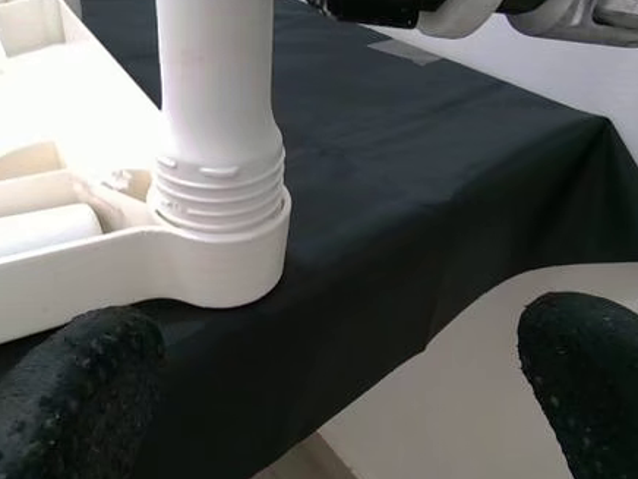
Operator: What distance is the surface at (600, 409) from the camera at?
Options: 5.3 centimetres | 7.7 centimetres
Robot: 7.7 centimetres
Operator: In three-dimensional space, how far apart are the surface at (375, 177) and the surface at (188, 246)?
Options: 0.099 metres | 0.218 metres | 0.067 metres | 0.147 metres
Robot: 0.147 metres
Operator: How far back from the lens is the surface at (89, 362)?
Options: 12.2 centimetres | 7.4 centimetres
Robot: 7.4 centimetres
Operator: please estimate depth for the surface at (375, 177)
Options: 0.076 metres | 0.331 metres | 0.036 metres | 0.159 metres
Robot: 0.331 metres
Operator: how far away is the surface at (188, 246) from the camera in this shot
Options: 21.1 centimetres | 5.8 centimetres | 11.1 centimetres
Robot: 21.1 centimetres
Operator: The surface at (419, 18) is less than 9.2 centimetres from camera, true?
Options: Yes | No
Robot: No
